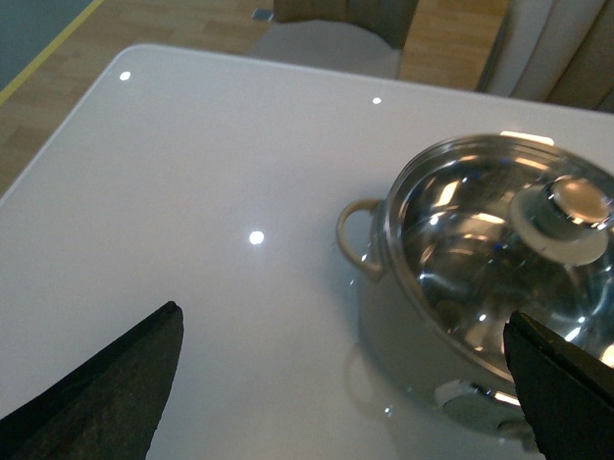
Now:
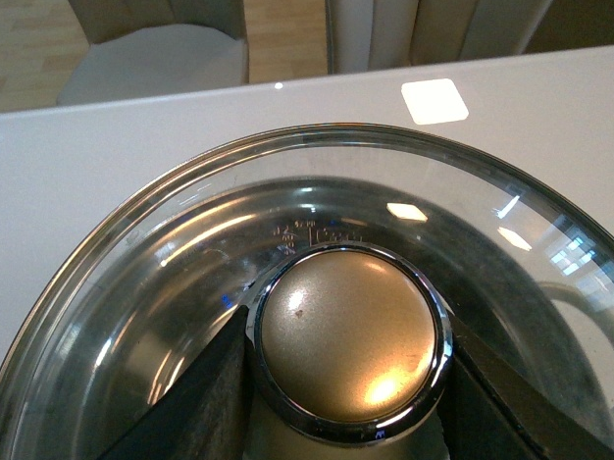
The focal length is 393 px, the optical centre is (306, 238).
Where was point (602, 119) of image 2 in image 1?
out of view
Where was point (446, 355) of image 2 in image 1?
moved
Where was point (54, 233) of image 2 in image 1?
[296, 149]
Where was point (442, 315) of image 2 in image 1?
moved
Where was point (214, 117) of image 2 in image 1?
[412, 103]
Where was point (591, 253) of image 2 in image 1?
out of view
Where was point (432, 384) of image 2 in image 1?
moved
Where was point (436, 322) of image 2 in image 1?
moved
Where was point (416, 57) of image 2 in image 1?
[552, 104]
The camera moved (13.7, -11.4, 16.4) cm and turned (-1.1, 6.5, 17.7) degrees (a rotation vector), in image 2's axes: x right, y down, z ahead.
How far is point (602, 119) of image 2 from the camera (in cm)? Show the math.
Same point in image 1: out of view, so can't triangulate
Depth ≈ 45.9 cm
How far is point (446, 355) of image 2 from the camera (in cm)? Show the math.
Same point in image 1: it moved, so can't triangulate
Depth ≈ 8.1 cm
